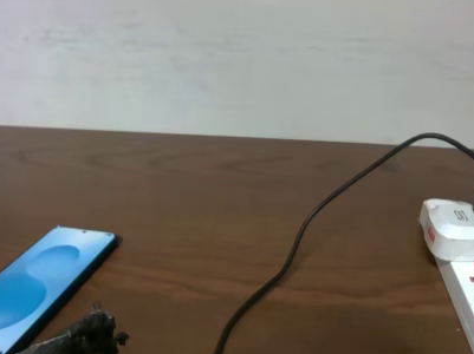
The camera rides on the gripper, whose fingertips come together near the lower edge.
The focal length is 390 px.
- In order to align with the phone, should the arm translate left or right?
= left
- What is the remaining forward travel for the fingers to reach the phone? Report lengths in cm. Number only.
= 15.0
